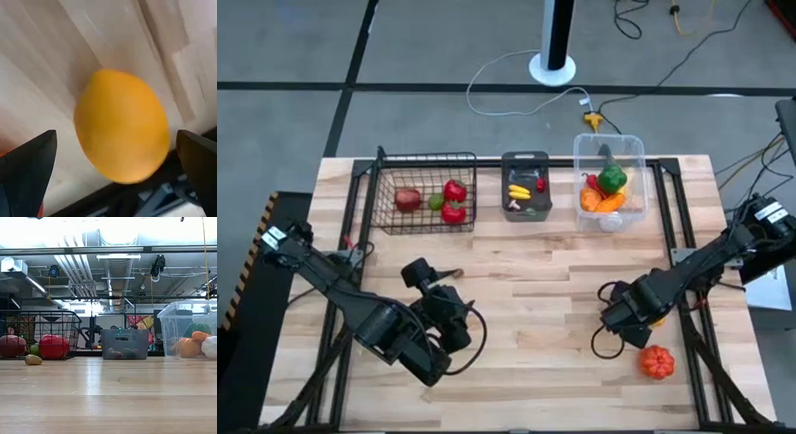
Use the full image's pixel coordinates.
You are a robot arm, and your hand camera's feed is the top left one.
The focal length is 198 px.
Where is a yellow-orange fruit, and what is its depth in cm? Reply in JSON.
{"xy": [121, 124], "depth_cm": 10.2}
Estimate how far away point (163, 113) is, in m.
0.12
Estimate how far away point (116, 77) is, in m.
0.11
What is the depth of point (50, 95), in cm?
13.7
